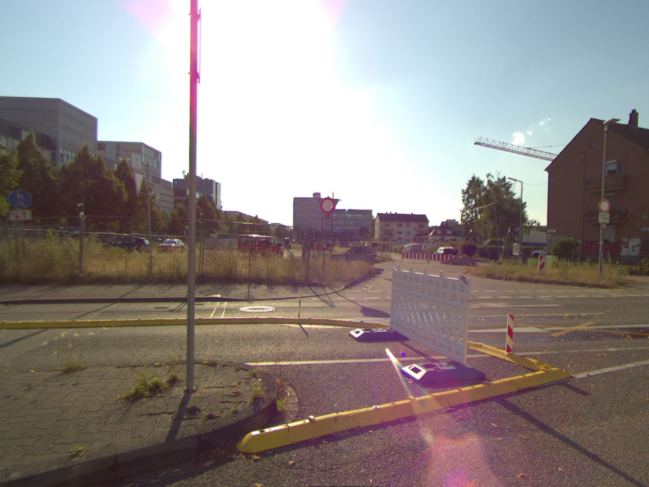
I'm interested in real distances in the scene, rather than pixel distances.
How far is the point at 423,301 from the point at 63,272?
11.6 metres

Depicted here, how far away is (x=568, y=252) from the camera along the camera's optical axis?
32892mm

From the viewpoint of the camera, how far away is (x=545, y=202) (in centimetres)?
4016

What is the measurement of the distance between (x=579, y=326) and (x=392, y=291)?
3.80 meters

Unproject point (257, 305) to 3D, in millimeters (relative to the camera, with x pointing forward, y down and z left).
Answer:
(9091, 1353, 1494)

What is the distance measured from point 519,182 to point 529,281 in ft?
65.9

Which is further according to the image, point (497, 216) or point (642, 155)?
point (497, 216)

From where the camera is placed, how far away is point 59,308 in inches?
332

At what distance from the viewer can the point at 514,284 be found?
51.7 feet

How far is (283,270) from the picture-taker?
550 inches

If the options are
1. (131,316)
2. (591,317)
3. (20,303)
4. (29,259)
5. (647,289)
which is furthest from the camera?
(647,289)

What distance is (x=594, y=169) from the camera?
116 feet

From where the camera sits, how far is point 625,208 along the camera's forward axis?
3243cm

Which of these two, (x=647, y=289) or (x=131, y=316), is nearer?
(x=131, y=316)

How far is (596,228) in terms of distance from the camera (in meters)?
35.0

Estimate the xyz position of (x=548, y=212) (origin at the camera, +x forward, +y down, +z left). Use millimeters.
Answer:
(39835, -3037, -23062)

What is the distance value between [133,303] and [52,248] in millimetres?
6174

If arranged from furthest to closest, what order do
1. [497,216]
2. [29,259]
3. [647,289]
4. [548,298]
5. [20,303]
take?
[497,216] → [647,289] → [29,259] → [548,298] → [20,303]

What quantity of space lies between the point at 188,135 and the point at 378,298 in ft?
26.3

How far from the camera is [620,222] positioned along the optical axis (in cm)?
3284

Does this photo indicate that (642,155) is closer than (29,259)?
No

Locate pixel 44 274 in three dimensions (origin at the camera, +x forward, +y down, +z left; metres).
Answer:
(12.40, 0.90, 8.29)

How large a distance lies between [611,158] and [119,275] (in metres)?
38.1
